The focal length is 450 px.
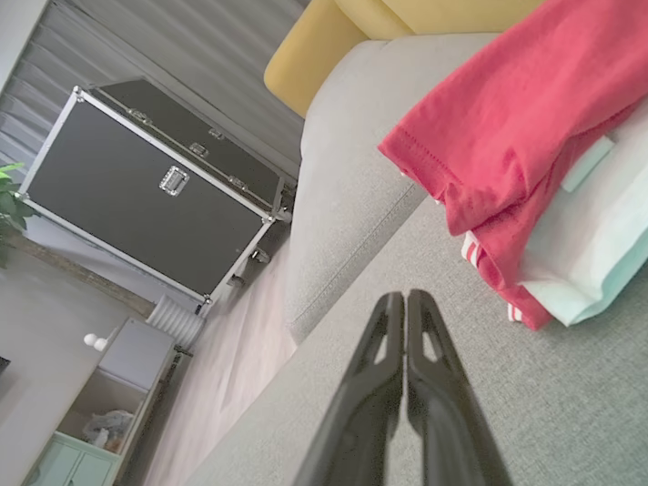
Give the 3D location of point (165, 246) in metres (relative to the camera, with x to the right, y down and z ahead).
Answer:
(-0.919, 0.024, 2.831)

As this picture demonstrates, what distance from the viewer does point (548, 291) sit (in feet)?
0.545

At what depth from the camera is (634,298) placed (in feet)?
0.505

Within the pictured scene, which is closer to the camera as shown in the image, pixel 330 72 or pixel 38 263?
pixel 330 72

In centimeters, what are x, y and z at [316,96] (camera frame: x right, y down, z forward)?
(-3.4, -78.2, 249.3)

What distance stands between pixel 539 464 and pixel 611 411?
33mm

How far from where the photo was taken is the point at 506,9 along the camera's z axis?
2.061ft

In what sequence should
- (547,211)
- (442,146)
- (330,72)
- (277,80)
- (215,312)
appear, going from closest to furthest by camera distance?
(547,211)
(442,146)
(330,72)
(277,80)
(215,312)

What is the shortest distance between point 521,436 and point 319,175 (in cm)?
81.9

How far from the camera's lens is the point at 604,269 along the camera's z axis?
0.151m

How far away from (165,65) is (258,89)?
2.164 ft

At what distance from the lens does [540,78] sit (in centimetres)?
19.1

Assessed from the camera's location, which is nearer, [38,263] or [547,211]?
[547,211]

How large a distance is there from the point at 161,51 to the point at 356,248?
3411 millimetres

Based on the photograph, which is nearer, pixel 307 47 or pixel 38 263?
pixel 307 47

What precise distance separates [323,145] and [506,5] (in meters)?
0.614

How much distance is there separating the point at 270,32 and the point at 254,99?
1.621 feet

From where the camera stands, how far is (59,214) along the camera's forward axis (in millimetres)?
2744

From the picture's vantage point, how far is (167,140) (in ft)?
8.855

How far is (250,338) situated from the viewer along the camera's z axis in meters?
2.201

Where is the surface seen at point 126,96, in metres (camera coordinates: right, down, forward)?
(-1.107, -0.825, 2.801)

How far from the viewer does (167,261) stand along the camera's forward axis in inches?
113.01

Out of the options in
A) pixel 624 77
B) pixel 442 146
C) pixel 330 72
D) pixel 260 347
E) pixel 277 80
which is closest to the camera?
pixel 624 77
